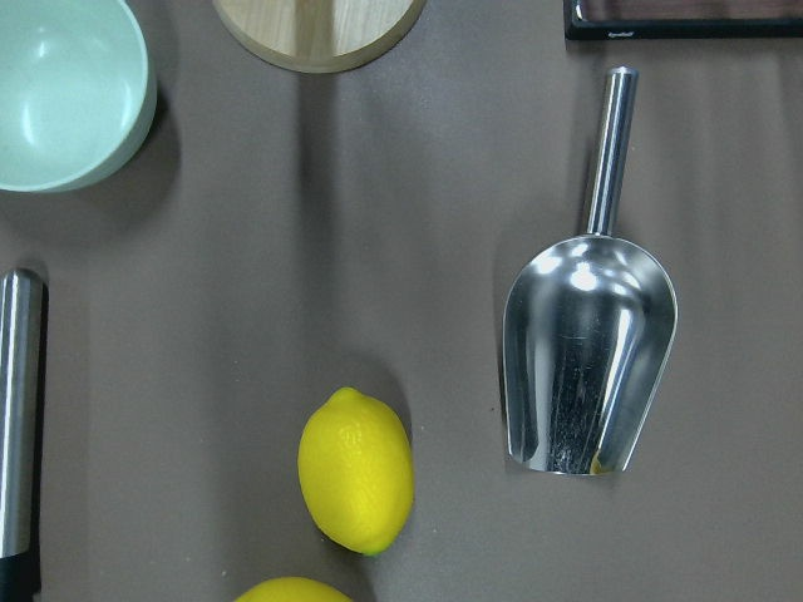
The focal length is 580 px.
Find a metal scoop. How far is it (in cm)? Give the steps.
Pixel: (592, 307)
Edges: (537, 256), (674, 295)
Size in pixels = √((674 − 537)² + (295 − 256)²) = 142 px
Physical size ≈ 7.9 cm
Distance from the camera = focal length × physical size / size in pixels = 580 × 7.9 / 142 = 32.3 cm
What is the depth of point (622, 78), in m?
0.318
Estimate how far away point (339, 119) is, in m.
0.378
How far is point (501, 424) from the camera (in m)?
0.364
